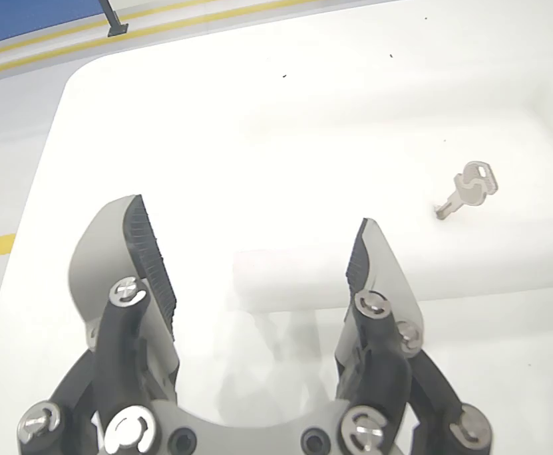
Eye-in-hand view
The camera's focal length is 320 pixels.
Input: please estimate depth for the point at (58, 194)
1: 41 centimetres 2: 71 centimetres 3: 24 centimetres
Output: 3: 24 centimetres
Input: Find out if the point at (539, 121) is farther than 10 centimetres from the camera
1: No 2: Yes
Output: 2: Yes
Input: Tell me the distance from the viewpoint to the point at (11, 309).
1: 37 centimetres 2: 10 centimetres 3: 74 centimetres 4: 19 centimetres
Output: 4: 19 centimetres
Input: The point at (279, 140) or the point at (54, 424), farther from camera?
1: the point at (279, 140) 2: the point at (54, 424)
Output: 1: the point at (279, 140)
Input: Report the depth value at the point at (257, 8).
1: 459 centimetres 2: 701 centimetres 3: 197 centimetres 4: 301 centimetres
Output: 3: 197 centimetres
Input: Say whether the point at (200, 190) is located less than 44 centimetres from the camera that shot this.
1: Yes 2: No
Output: 1: Yes
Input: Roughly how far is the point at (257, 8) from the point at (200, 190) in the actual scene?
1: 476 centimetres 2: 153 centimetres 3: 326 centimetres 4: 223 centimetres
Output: 4: 223 centimetres
